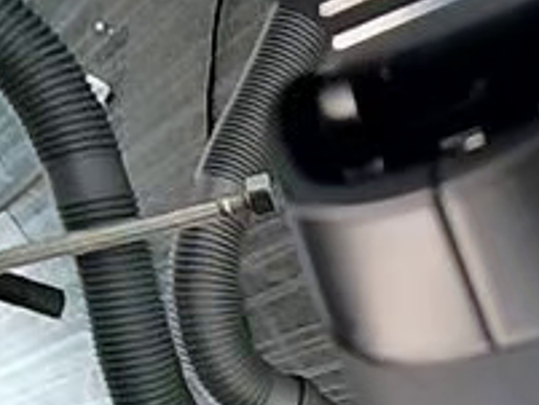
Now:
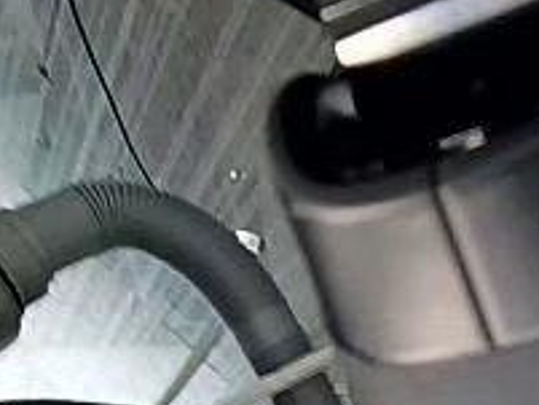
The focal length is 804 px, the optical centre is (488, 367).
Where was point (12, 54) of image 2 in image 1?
out of view
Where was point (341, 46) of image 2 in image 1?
on the gripper
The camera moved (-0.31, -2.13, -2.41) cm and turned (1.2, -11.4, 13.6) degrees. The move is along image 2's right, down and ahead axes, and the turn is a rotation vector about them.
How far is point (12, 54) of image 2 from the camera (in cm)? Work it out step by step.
Same point in image 1: out of view, so can't triangulate
Depth by eye: about 83.4 cm
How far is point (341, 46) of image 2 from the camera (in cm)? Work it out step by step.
Same point in image 1: it moves with the camera, so can't triangulate
Depth by eye: about 5.2 cm
